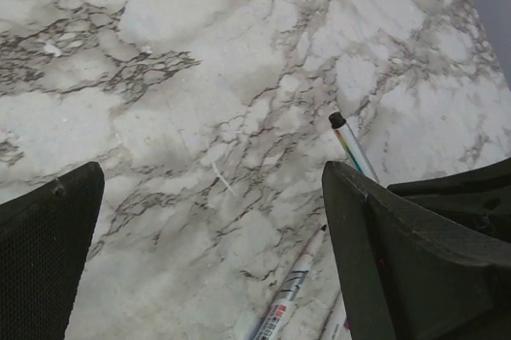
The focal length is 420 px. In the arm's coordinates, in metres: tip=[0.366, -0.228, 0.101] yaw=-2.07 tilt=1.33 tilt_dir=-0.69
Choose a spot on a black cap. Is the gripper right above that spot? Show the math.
Black cap: pixel (335, 118)
Going straight down, the gripper lands at: (113, 207)
Error right in the image ≈ 0.127 m
Error up in the image ≈ 0.064 m
Image right, in the arm's axes = (cos(yaw), sin(yaw)) = (cos(-2.07), sin(-2.07)) = (-0.479, -0.878)
Image up, in the arm's axes = (-sin(yaw), cos(yaw)) = (0.878, -0.479)
Move = error right * image right + error up * image up = 0.127 * (-0.479, -0.878) + 0.064 * (0.878, -0.479) = (-0.005, -0.142) m
Goal = tip + move = (0.366, -0.228) + (-0.005, -0.142) = (0.361, -0.370) m
Distance to move = sqrt((-0.005)^2 + (-0.142)^2) = 0.142 m
Lined up (within 0.02 m)? 0.142 >= 0.02, so no
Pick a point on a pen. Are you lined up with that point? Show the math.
Pen: pixel (281, 307)
Going straight down, the gripper lands at: (113, 207)
Error right in the image ≈ 0.106 m
Error up in the image ≈ -0.049 m
Image right, in the arm's axes = (cos(yaw), sin(yaw)) = (cos(-2.07), sin(-2.07)) = (-0.479, -0.878)
Image up, in the arm's axes = (-sin(yaw), cos(yaw)) = (0.878, -0.479)
Move = error right * image right + error up * image up = 0.106 * (-0.479, -0.878) + (-0.049) * (0.878, -0.479) = (-0.094, -0.070) m
Goal = tip + move = (0.366, -0.228) + (-0.094, -0.070) = (0.272, -0.298) m
Distance to move = sqrt((-0.094)^2 + (-0.070)^2) = 0.117 m
Lined up (within 0.02 m)? 0.117 >= 0.02, so no
